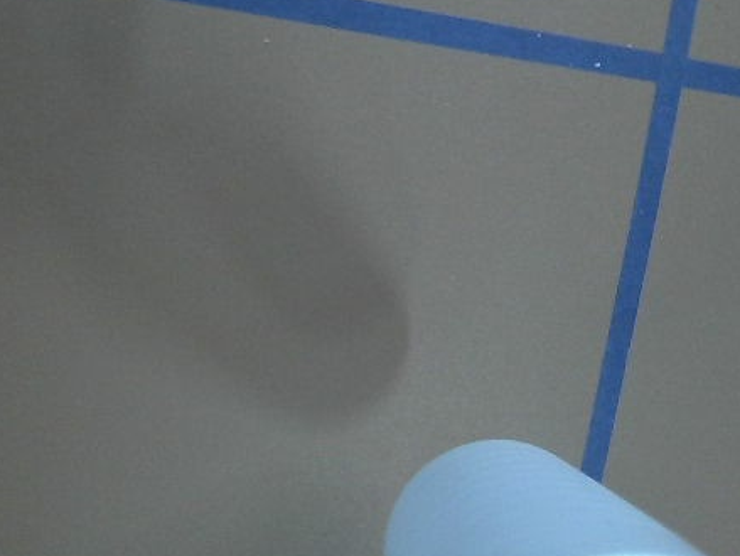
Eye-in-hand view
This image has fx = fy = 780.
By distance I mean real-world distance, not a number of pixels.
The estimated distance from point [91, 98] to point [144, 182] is 29 millimetres.
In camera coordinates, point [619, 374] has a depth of 293 millimetres.
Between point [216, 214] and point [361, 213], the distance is 47 millimetres.
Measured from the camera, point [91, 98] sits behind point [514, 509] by 55 millimetres.
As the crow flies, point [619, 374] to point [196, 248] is 161 millimetres.
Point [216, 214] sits 247 millimetres from the camera.
